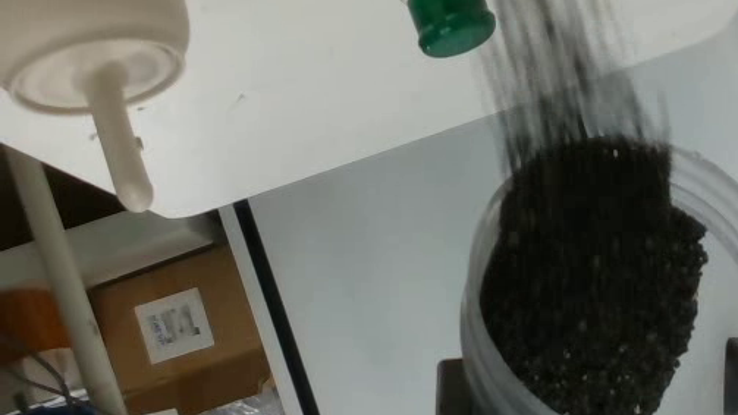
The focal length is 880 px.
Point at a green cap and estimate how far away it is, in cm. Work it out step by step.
Location: (455, 21)
Opposite edges: (417, 26), (486, 3)
Apparent size = √((486 − 417)² + (26 − 3)²) = 73 px
Physical size ≈ 3.1 cm
Depth = focal length × physical size ÷ apparent size = 880 × 3.1 ÷ 73 = 37.4 cm
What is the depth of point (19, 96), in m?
0.357
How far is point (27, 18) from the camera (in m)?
0.325
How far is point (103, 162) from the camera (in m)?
0.682
